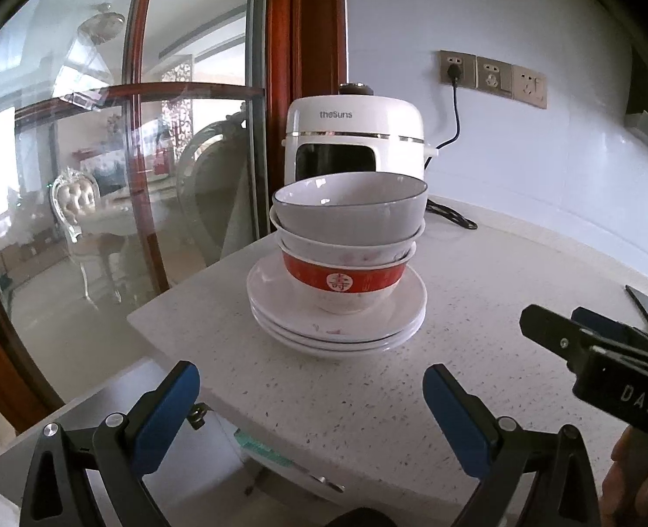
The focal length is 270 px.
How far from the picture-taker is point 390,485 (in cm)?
11.0

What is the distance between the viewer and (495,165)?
1.632ft

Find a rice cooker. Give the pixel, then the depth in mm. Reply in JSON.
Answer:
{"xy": [354, 138], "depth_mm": 344}

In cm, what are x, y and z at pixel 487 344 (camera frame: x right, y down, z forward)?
(16.3, 7.6, 21.9)

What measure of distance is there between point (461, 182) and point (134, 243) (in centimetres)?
69.0

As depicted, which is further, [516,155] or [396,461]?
[516,155]

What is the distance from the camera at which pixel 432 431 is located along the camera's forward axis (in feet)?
0.475

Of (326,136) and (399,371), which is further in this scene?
(326,136)

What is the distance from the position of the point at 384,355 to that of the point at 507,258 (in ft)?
1.115

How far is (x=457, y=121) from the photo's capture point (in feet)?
1.617

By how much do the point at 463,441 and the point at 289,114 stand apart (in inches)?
17.73

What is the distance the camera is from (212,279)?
1.015 feet

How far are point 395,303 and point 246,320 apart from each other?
14.1 cm

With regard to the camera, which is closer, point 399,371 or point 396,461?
point 396,461

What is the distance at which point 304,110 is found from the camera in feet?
1.163

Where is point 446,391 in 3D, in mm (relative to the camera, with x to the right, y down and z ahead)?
(46, 46, 82)

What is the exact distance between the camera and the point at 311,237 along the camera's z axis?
0.565 feet

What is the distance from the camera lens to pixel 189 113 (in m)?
0.395
